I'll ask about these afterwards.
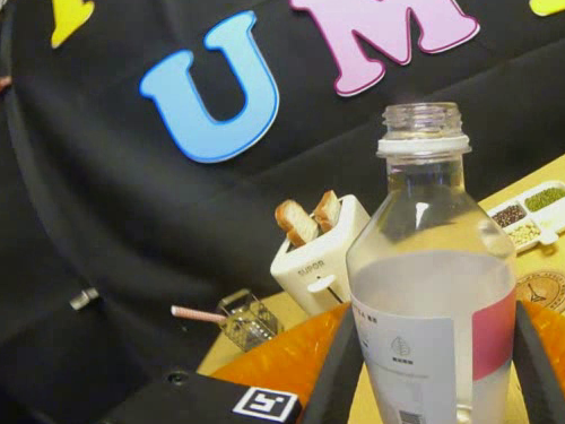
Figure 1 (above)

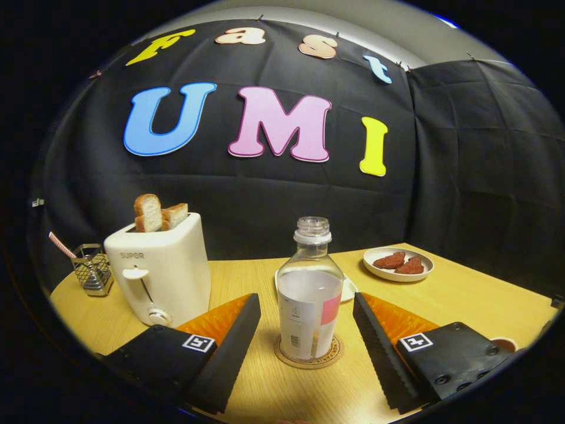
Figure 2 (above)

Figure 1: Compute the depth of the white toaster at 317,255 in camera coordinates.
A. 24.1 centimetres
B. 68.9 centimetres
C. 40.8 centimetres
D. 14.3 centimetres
C
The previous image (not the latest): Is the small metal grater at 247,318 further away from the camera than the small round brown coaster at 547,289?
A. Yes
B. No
A
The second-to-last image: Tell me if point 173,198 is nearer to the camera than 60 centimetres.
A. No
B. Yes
A
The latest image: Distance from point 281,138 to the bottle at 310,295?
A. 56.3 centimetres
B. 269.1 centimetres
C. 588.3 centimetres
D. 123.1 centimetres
A
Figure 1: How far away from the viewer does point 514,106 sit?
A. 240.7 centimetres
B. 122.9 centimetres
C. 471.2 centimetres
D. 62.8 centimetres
D
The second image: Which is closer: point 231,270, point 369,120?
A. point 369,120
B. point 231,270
B
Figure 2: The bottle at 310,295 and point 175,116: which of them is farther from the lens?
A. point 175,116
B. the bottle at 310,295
A
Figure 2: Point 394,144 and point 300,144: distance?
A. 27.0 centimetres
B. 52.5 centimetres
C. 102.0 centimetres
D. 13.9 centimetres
B
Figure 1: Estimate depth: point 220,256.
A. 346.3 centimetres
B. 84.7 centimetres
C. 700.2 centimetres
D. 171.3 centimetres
B
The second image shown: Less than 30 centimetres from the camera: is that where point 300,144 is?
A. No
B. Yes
A
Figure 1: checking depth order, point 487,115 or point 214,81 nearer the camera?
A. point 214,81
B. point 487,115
B
